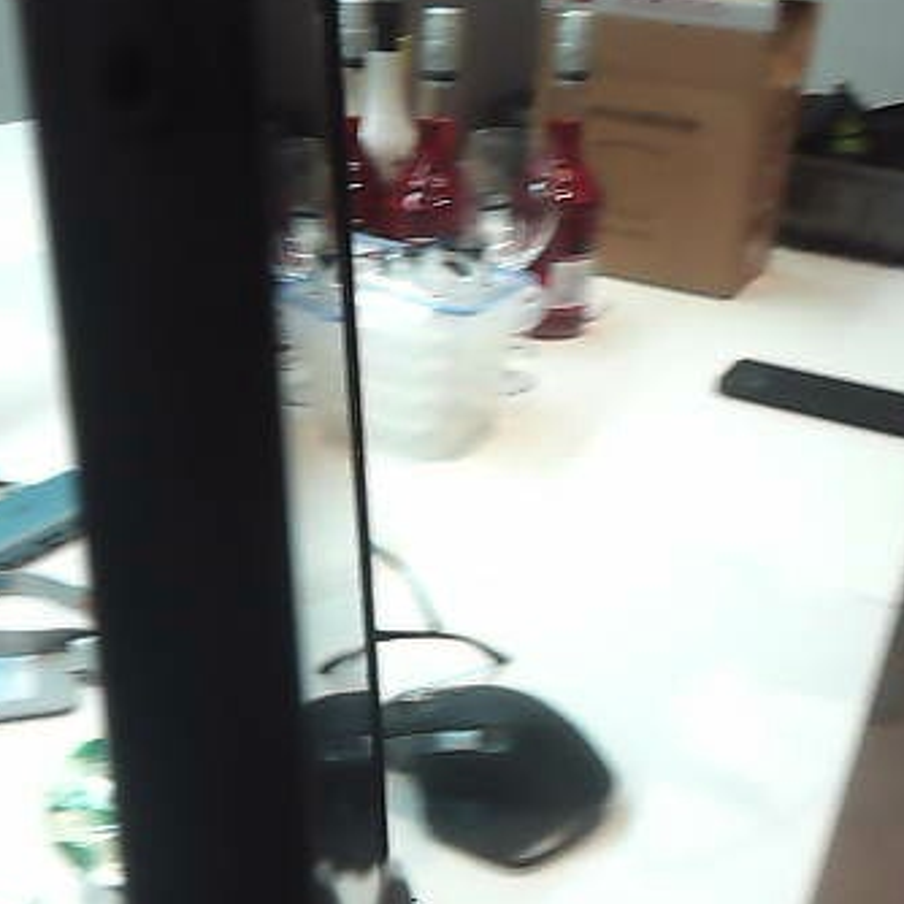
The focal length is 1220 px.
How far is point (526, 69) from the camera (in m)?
1.697
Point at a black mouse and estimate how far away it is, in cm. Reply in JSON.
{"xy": [515, 786], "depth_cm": 51.2}
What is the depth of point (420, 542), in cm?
75.6
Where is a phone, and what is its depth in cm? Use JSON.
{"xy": [764, 382], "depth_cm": 104.5}
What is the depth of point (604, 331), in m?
1.168
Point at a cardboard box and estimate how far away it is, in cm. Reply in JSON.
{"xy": [696, 69], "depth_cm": 122.8}
